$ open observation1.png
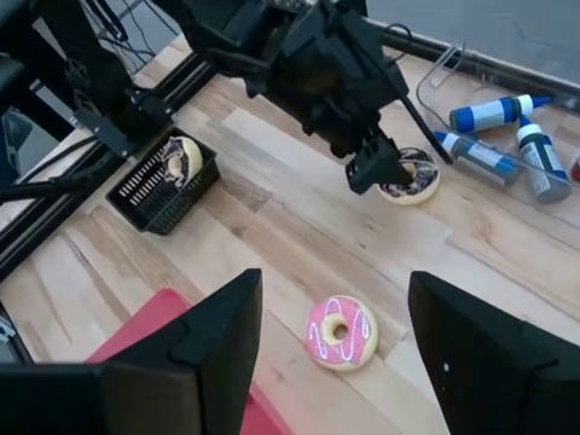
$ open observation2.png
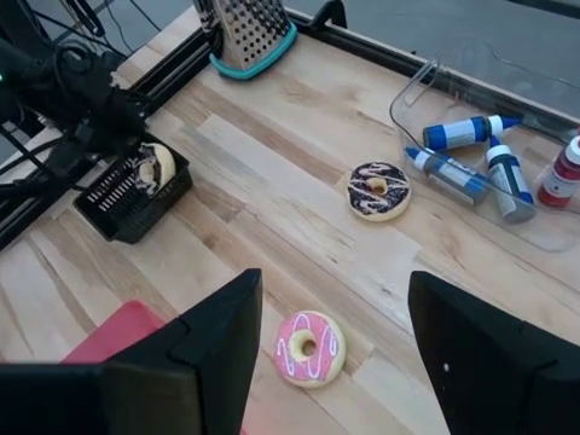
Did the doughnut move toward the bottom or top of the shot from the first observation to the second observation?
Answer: Top.
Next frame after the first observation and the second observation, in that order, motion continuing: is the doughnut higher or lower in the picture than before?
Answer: Higher.
